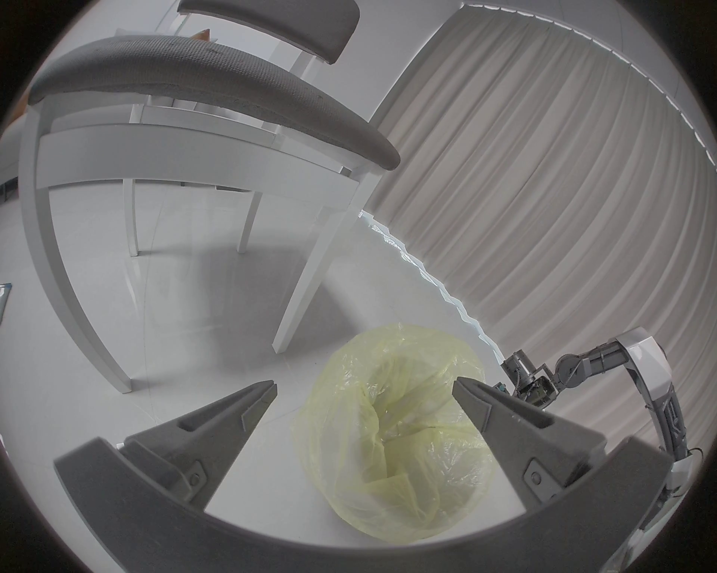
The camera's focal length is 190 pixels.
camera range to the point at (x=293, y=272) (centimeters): 65.0
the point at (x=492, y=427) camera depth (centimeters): 5.6
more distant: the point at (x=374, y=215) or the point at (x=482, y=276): point at (x=374, y=215)
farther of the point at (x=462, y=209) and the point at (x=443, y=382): point at (x=462, y=209)
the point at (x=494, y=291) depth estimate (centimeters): 106.4
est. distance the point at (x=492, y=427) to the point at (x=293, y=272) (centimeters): 66.8
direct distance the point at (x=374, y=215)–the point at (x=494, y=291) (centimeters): 112.1
